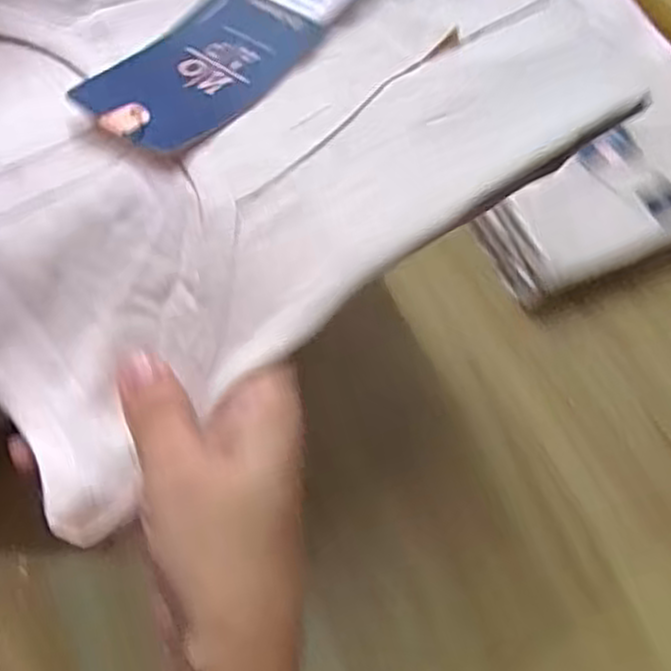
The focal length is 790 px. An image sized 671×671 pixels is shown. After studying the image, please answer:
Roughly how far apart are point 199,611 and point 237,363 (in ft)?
0.235

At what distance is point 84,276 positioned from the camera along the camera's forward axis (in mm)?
247

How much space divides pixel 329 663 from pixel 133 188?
0.287m

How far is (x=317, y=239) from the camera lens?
24.5 centimetres

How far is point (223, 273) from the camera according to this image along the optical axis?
0.241 meters

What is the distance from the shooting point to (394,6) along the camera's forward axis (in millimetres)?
291

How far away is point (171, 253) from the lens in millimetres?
247

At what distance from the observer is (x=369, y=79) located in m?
0.275

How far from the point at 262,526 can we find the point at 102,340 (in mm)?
85

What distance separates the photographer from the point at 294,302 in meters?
0.240

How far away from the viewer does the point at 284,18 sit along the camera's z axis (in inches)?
11.20

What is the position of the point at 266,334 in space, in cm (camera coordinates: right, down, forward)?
(-2.3, -0.1, 23.8)

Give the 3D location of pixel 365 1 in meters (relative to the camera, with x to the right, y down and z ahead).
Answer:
(0.008, -0.122, 0.289)

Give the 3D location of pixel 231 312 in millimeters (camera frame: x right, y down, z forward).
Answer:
(-34, -7, 241)

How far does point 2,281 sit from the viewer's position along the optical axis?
240mm
